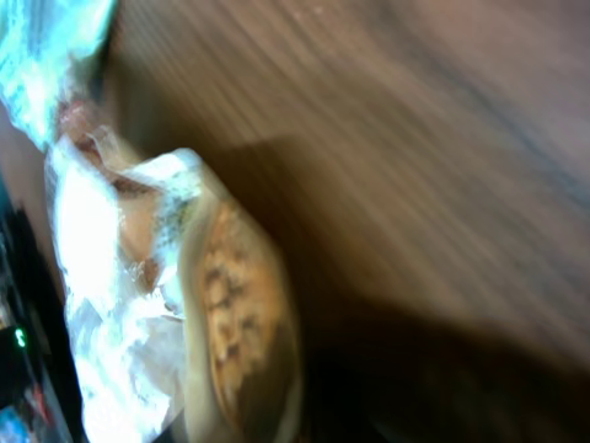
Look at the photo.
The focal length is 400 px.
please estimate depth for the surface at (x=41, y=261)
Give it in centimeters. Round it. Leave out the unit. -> 37
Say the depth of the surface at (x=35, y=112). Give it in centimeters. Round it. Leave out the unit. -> 14
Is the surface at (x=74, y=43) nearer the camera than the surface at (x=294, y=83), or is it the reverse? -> surface at (x=294, y=83)
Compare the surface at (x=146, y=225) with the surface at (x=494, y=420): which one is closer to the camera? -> surface at (x=494, y=420)
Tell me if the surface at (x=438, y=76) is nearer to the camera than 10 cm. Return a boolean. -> True
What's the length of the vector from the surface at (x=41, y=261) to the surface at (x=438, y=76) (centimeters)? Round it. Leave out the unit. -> 41
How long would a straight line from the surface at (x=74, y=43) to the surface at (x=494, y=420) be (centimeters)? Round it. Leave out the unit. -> 17
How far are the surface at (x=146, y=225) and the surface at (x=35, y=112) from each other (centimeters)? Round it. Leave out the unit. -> 9
